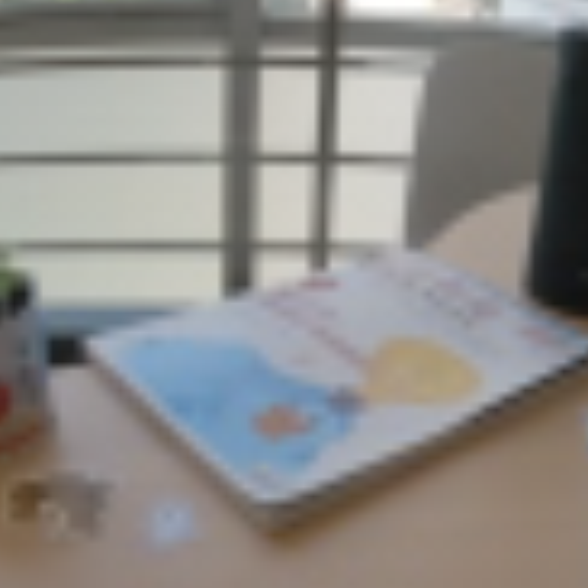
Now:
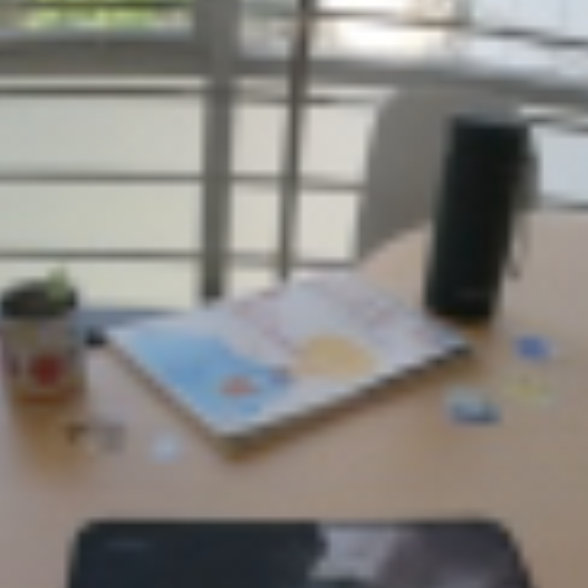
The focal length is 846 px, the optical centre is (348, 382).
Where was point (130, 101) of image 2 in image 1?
[140, 73]
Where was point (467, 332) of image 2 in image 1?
out of view
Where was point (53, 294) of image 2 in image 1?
out of view
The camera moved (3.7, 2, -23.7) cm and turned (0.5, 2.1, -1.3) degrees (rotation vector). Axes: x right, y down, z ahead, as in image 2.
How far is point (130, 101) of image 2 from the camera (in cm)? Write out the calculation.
Same point in image 1: (140, 73)
Lens distortion: too large to triangulate
Estimated depth ≈ 187.4 cm
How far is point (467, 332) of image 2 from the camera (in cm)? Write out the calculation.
Same point in image 1: out of view, so can't triangulate
Estimated depth ≈ 84.9 cm
